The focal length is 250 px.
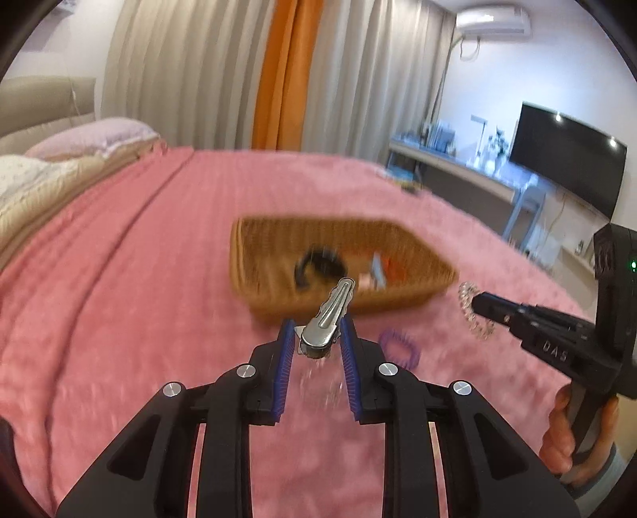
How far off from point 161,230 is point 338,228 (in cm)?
32.9

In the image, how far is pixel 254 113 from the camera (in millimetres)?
1614

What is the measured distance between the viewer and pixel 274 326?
0.262m

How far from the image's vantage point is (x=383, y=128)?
6.599 feet

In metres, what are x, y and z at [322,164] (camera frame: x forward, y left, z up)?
(1.135, -0.020, 0.488)

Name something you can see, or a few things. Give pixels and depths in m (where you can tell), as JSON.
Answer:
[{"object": "dark screen", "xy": [569, 155]}, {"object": "purple spiral tie", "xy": [400, 344]}, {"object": "pink bedspread", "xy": [159, 259], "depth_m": 0.319}, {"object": "wicker basket", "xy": [398, 297], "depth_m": 0.252}, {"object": "desk", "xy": [457, 167], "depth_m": 1.388}, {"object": "silver metal hair clip", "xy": [328, 314], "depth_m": 0.124}]

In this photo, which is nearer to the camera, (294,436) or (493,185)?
(294,436)

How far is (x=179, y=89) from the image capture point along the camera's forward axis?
51.11 inches

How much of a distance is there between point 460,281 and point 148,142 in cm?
137.0

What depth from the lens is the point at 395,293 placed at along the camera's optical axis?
24.9cm

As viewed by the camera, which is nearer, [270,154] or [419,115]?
[270,154]

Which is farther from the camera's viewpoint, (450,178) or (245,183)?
(450,178)

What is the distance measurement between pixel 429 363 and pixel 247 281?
0.218 metres

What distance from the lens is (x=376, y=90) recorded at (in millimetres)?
1792

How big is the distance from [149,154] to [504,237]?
1.990m

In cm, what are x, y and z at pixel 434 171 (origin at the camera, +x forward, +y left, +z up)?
(209.6, -114.0, 91.1)

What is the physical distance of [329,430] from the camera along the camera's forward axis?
17.0cm

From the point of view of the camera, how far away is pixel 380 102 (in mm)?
1843
